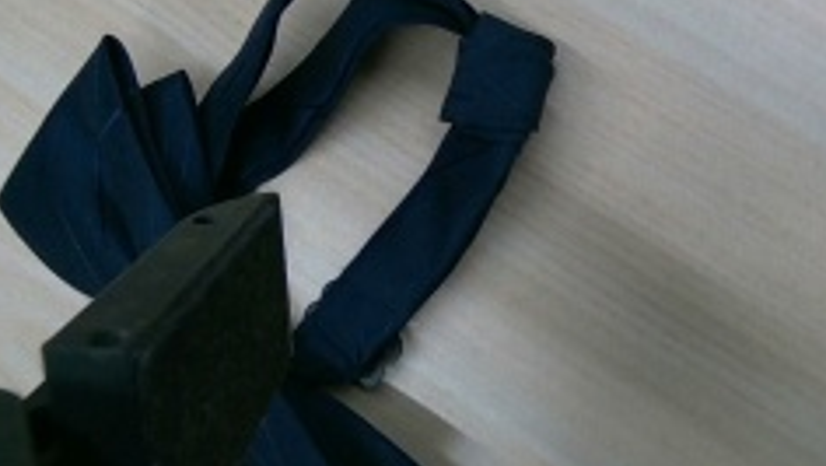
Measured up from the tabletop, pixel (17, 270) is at zero inches.
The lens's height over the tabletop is six inches.
